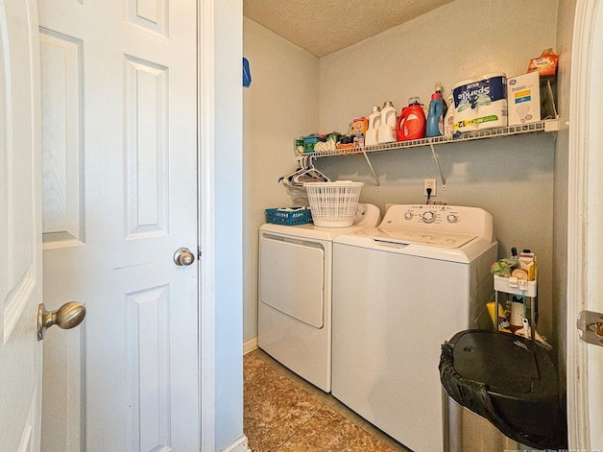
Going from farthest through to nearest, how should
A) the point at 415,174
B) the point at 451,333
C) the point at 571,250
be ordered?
the point at 415,174 > the point at 451,333 > the point at 571,250

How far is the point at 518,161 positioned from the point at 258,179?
65.8 inches

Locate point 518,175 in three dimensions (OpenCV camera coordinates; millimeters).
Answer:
(1253, -294, 1728)

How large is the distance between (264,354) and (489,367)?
1.61m

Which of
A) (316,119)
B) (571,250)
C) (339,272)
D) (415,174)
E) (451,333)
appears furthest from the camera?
(316,119)

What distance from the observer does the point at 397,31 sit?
217cm

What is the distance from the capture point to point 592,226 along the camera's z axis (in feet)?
1.75

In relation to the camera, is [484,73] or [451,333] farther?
[484,73]

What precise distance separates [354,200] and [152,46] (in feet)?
4.43

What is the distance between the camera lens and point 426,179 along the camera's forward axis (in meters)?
2.06

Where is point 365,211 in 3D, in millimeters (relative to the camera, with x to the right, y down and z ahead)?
(466, -105, 2175)

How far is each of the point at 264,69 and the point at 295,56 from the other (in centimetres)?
38

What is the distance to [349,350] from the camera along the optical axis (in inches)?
64.0

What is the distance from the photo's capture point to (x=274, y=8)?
198 centimetres

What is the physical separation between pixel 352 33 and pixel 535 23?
1144 millimetres

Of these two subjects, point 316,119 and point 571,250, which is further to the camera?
point 316,119

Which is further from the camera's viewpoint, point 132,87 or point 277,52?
point 277,52

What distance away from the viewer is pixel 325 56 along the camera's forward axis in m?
2.61

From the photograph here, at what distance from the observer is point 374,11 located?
202 centimetres

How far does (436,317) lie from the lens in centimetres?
130

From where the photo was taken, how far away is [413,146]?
1.85 meters

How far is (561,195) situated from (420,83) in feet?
4.12

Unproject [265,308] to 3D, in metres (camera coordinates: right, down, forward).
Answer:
(-0.26, 0.61, 2.17)
